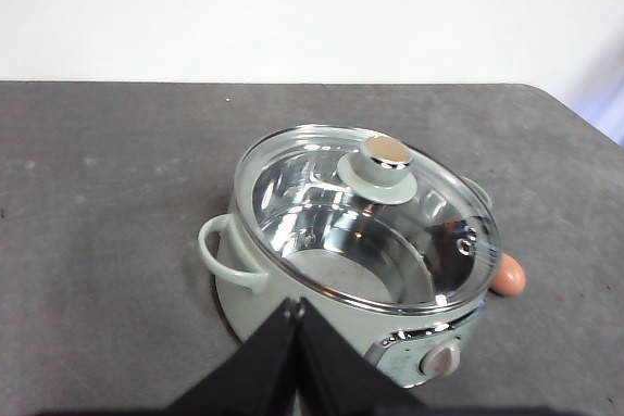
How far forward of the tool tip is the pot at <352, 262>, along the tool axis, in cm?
~36.6 cm.
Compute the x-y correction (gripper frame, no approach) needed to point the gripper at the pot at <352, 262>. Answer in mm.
62 mm right; 163 mm down.
